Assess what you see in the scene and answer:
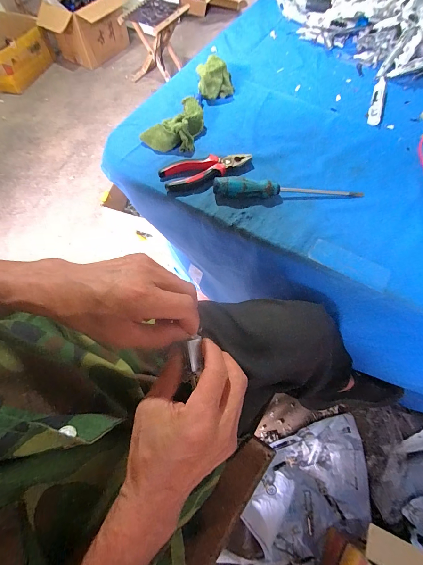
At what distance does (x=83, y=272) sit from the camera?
24.1cm

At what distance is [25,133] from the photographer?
57.94 inches

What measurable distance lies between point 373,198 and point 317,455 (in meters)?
0.762

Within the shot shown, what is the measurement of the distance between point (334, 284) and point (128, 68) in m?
2.020

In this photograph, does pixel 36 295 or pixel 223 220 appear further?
pixel 223 220

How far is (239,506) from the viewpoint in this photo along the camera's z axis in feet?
1.462

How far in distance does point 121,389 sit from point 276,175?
0.417m

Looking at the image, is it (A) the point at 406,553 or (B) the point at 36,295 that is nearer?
(B) the point at 36,295

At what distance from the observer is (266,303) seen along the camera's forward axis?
0.411 meters

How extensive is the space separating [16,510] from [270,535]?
703mm

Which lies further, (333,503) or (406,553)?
(333,503)

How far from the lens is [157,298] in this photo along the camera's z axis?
222 mm

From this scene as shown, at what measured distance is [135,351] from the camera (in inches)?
14.57

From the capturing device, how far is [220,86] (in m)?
0.554

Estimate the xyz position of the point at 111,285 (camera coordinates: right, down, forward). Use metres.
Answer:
(-0.082, 0.003, 0.223)

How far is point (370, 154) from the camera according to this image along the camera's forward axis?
1.659 feet

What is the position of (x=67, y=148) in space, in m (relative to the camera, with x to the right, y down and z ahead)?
(-0.745, -0.694, 1.409)

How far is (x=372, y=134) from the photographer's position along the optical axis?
1.737ft

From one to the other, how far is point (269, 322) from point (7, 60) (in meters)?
2.037

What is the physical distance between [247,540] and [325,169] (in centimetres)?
87.0

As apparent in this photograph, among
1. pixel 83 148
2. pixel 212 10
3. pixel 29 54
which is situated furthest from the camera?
pixel 212 10

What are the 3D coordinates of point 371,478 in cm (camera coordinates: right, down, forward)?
(46.3, 56.6, 78.7)

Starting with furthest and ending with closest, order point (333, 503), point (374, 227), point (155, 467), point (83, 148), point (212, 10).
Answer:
point (212, 10), point (83, 148), point (333, 503), point (374, 227), point (155, 467)
